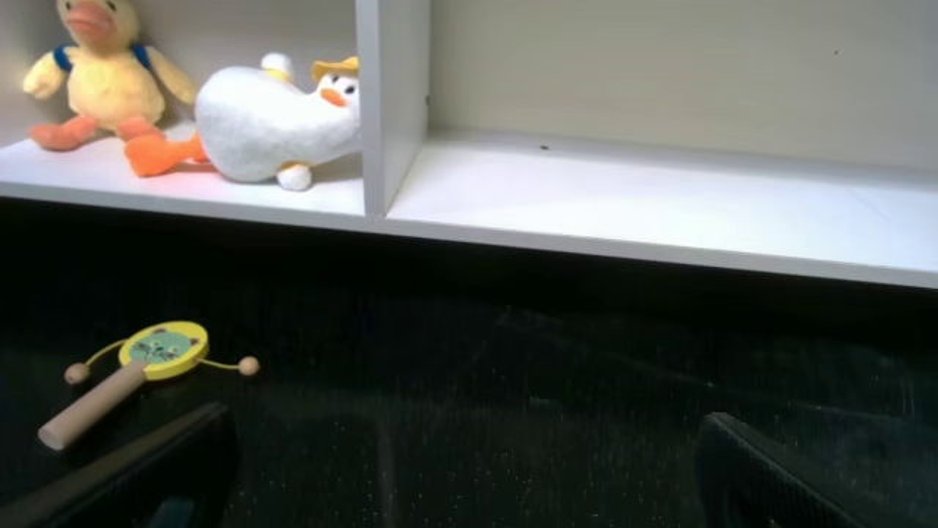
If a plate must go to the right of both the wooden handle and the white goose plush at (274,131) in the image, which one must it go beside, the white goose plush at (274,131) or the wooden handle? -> the white goose plush
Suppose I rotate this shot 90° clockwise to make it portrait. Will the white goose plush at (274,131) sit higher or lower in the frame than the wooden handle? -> lower
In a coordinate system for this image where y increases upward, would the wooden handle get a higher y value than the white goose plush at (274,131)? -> no
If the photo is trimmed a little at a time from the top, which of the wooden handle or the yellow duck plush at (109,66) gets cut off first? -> the yellow duck plush
